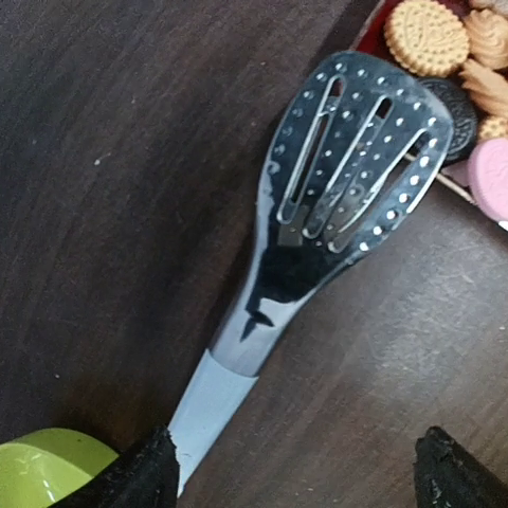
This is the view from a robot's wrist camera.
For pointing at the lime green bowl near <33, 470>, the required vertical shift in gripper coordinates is down.
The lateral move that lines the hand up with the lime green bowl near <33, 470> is 170 mm left.
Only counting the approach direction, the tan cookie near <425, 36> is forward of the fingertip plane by 125 mm.
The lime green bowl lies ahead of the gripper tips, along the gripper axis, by 29 mm.
